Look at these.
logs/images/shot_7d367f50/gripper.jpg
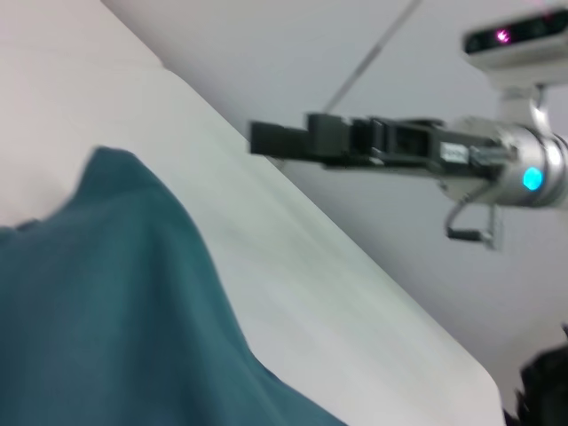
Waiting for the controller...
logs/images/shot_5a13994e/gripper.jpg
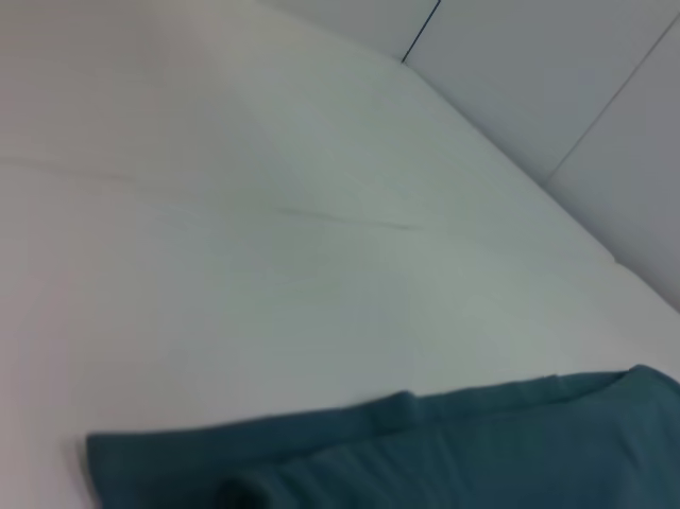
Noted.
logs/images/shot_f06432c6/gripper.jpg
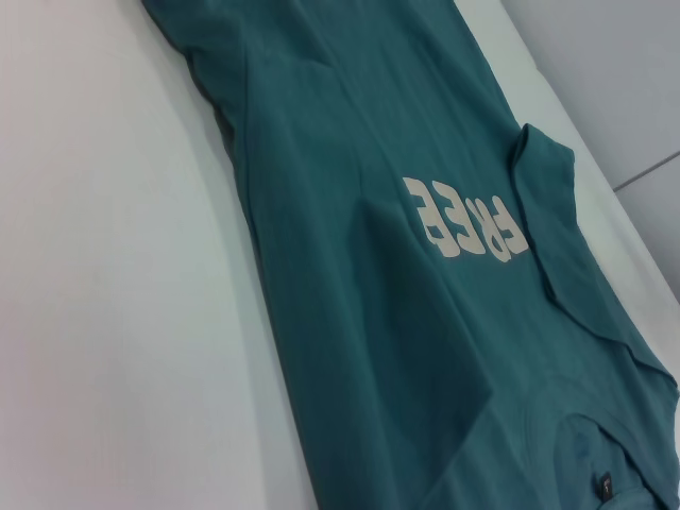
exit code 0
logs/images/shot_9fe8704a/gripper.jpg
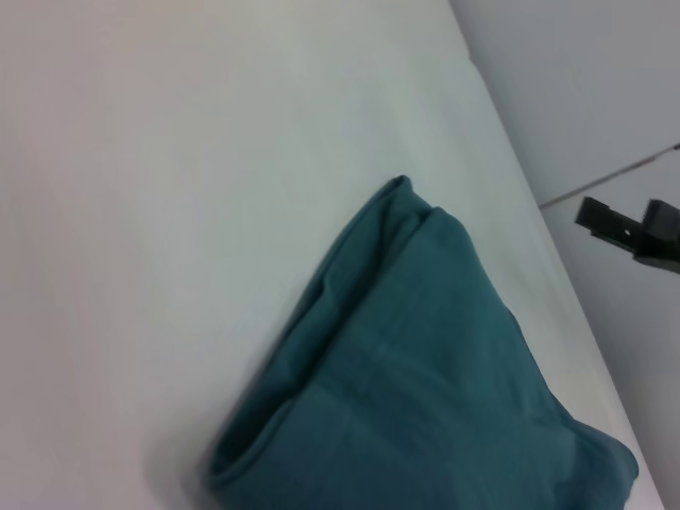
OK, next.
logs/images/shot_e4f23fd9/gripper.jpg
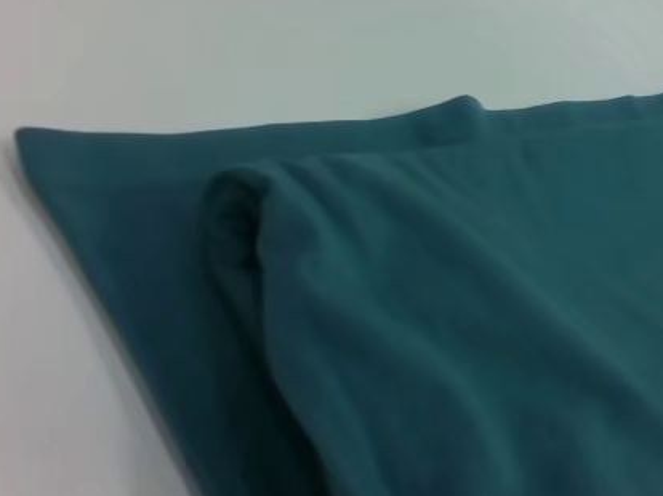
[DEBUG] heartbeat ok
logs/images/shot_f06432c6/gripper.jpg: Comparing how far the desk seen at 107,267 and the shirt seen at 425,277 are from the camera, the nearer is the desk.
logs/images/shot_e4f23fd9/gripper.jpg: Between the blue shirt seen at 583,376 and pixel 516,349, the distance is 19 millimeters.
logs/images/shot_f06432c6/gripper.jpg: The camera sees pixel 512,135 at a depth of 567 millimeters.
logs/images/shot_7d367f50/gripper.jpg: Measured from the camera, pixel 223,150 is 643 millimeters away.
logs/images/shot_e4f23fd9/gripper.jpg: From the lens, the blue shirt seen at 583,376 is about 257 millimeters away.
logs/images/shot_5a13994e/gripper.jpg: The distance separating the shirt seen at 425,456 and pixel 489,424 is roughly 74 millimeters.
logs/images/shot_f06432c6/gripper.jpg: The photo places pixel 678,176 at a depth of 885 millimeters.
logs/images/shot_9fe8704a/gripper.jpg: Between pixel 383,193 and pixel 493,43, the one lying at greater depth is pixel 493,43.
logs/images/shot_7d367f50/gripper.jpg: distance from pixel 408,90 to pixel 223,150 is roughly 257 millimeters
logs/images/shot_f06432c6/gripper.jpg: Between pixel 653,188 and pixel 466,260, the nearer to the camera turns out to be pixel 466,260.
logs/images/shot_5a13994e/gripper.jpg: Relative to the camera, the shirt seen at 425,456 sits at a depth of 327 millimeters.
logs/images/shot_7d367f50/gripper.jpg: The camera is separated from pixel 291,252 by 550 millimeters.
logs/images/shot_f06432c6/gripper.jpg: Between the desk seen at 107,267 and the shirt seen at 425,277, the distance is 137 millimeters.
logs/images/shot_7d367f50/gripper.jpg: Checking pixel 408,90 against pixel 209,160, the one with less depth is pixel 209,160.
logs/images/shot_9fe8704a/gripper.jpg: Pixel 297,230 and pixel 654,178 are 602 millimeters apart.
